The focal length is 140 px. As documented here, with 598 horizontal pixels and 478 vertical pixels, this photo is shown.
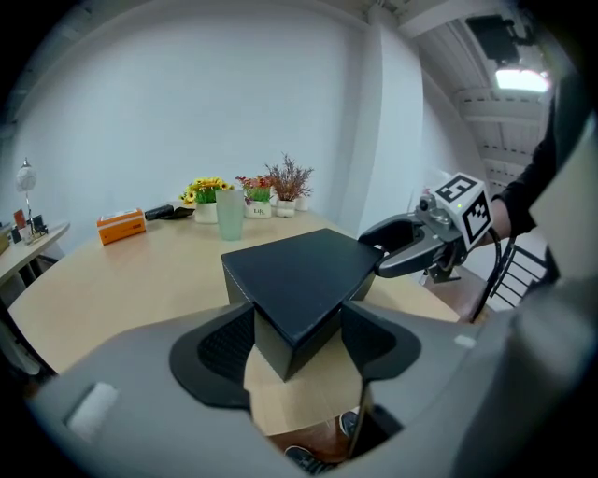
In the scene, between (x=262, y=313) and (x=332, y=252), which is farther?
(x=332, y=252)

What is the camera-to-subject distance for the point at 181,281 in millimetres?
205

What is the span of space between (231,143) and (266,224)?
0.668m

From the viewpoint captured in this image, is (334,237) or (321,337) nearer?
(321,337)

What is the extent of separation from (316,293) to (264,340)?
59 millimetres

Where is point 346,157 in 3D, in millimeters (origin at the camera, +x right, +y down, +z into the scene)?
(371, -635, 999)

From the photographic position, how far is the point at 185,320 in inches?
2.00

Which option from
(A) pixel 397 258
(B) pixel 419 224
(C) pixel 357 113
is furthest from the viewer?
(C) pixel 357 113

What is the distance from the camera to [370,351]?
0.057 metres

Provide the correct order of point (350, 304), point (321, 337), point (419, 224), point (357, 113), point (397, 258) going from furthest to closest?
point (357, 113)
point (419, 224)
point (397, 258)
point (321, 337)
point (350, 304)

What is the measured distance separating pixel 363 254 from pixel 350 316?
12.7 cm

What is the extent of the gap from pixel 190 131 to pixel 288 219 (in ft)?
2.903

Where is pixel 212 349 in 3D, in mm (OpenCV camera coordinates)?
(-37, 49, 45)

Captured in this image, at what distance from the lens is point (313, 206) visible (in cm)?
109.8

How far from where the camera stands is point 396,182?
911mm

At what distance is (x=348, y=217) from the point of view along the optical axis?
1.067 m

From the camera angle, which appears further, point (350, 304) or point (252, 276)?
point (252, 276)

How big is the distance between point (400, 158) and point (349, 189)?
0.467 m

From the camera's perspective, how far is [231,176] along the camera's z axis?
847 mm

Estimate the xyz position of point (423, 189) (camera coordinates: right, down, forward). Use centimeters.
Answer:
(120.5, -45.9, 106.6)

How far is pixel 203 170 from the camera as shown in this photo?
772mm

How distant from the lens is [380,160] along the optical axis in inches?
31.80

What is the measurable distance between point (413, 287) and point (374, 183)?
79.5 centimetres
